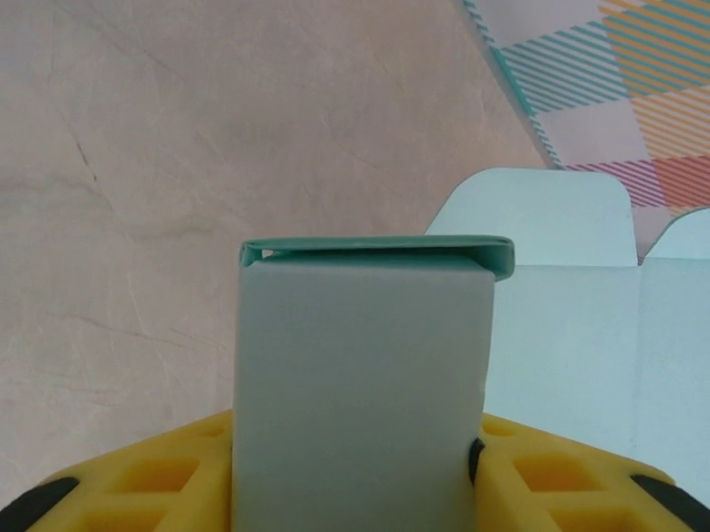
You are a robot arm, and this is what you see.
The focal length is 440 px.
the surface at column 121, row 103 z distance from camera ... 202 mm
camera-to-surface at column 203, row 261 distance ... 236 mm
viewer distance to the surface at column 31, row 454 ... 196 mm
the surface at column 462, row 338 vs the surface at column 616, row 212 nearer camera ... the surface at column 462, row 338
